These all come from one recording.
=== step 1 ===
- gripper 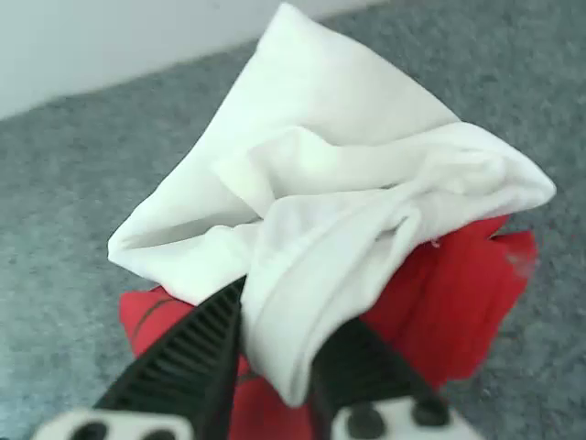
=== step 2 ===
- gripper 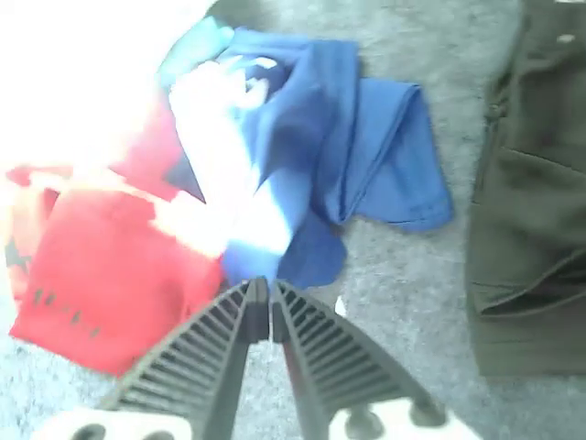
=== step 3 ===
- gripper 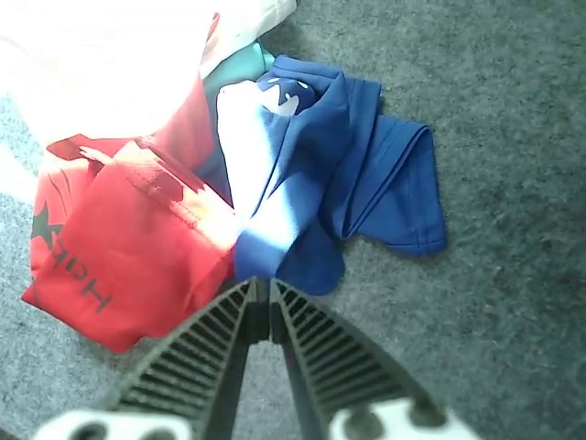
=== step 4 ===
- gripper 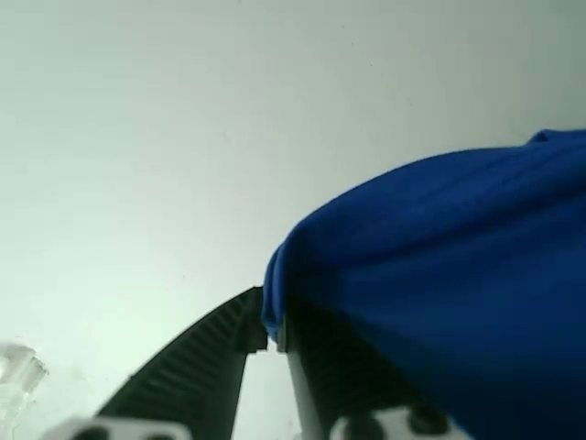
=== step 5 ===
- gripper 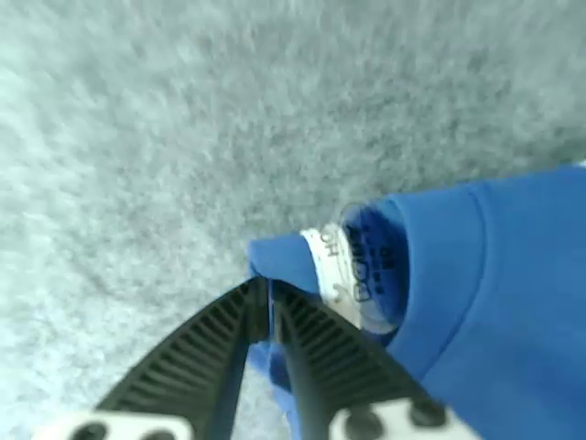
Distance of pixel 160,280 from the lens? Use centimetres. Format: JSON {"result_cm": 13.5}
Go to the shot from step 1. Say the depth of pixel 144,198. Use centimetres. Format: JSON {"result_cm": 33.2}
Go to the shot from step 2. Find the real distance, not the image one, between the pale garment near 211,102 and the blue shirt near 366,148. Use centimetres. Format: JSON {"result_cm": 10.0}
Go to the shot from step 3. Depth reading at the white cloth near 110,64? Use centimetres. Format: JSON {"result_cm": 20.4}
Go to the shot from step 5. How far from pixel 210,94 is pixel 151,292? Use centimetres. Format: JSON {"result_cm": 6.7}
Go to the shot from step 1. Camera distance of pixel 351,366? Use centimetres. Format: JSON {"result_cm": 9.4}
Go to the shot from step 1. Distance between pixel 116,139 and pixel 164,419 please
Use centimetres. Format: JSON {"result_cm": 31.7}
